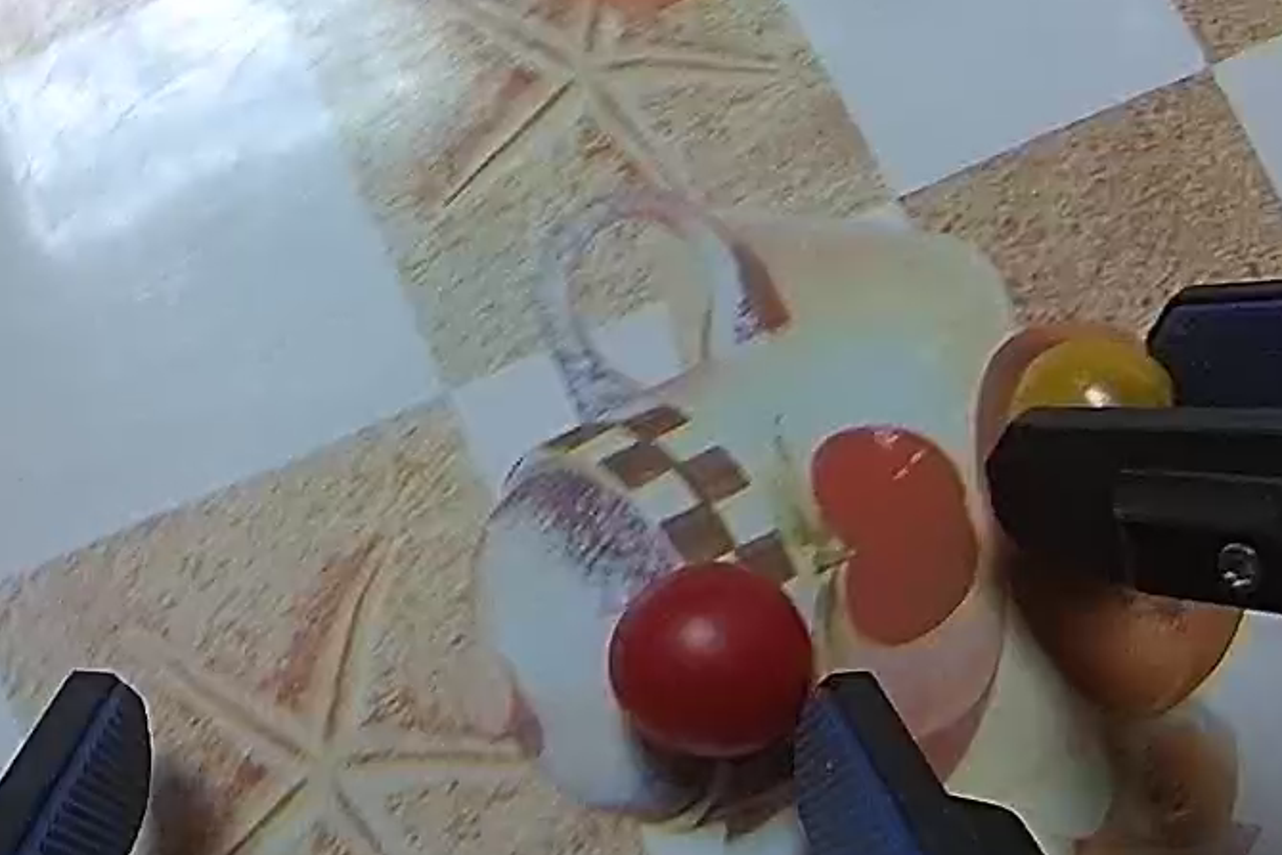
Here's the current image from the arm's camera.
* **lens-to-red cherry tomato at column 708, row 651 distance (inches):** 4.6
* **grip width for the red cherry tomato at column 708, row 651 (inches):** 0.9
